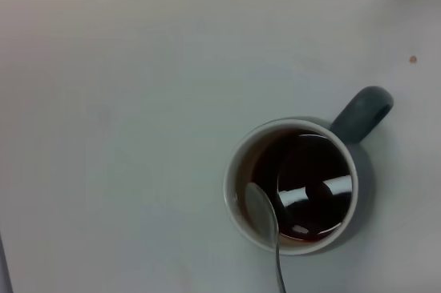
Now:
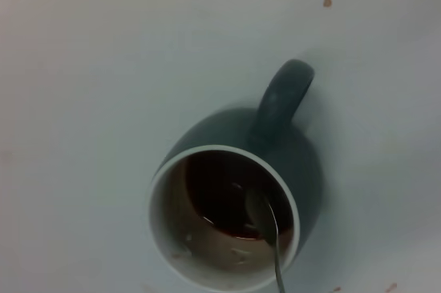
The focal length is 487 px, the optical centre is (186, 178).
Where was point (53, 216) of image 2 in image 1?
[122, 177]
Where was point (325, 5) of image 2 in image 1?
[411, 61]
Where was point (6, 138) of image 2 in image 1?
[110, 102]
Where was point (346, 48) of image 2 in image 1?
[421, 100]
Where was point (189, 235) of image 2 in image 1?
[247, 207]
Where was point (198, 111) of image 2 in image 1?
[280, 119]
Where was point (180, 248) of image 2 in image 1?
[240, 209]
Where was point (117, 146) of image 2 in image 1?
[201, 132]
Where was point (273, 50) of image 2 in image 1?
[360, 86]
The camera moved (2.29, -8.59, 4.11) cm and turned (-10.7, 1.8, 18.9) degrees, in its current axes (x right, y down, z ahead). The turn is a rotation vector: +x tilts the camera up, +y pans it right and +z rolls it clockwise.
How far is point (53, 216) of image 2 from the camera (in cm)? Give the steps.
Match in image 1: (122, 177)
Lens distortion: small
Corrected for the turn = (122, 177) rotated by (10.7, -1.8, -18.9) degrees = (94, 110)
Parallax in y = 110 - 216 = -106 px
Pixels from centre = 110 - 178 = -68 px
Depth = (focal length * move down - pixels from centre * move ahead) / parallax = (487 * (-8.59) - (-68) * 4.11) / (-106) = (-4183.33 - (-279.48)) / (-106) = -3903.85 / (-106) = 36.8 cm
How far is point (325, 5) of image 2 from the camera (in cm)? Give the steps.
Match in image 1: (411, 61)
Lens distortion: small
Corrected for the turn = (411, 61) rotated by (10.7, -1.8, -18.9) degrees = (341, -108)
Parallax in y = -108 - 5 = -113 px
Pixels from centre = -108 - 178 = -286 px
Depth = (focal length * move down - pixels from centre * move ahead) / parallax = (487 * (-8.59) - (-286) * 4.11) / (-113) = (-4183.33 - (-1175.46)) / (-113) = -3007.87 / (-113) = 26.6 cm
